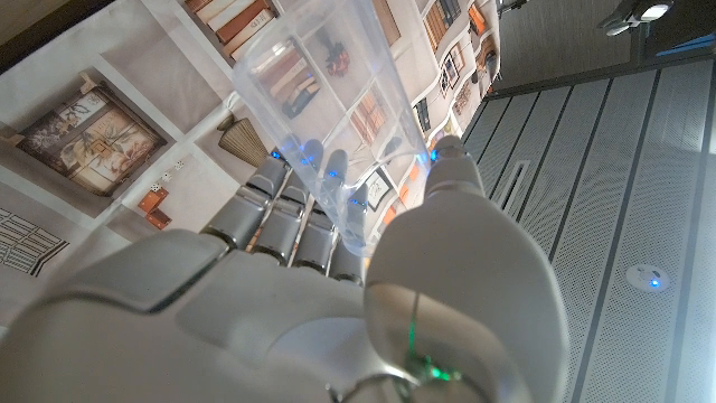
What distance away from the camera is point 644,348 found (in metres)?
0.885

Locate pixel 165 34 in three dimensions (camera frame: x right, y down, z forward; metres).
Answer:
(-0.318, -0.270, 0.419)

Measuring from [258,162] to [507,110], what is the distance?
222.8 cm

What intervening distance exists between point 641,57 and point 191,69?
240.0cm

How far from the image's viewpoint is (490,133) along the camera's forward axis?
2.003 meters

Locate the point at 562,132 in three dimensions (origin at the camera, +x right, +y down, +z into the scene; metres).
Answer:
(1.370, -0.453, 1.627)

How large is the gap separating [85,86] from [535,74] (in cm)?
250.7

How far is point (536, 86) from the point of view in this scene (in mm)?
1968

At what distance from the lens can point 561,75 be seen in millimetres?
1829

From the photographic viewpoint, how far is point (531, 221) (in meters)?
1.388

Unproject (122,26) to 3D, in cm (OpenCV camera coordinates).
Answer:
(-36.1, -26.2, 38.8)

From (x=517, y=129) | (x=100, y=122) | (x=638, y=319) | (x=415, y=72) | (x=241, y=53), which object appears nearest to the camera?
(x=100, y=122)

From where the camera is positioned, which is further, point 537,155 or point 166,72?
point 537,155

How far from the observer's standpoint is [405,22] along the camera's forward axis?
0.737m

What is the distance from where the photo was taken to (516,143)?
1.787m

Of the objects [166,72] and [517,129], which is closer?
[166,72]

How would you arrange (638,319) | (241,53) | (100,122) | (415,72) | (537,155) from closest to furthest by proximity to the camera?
(100,122) < (241,53) < (415,72) < (638,319) < (537,155)

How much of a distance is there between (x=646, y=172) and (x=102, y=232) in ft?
6.660

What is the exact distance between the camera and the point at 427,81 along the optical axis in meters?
0.836

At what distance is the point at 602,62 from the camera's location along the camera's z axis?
1.642 metres

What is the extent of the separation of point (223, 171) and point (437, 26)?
84.8 cm

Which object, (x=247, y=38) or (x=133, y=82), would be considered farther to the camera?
(x=247, y=38)

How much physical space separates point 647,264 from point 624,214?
9.71 inches
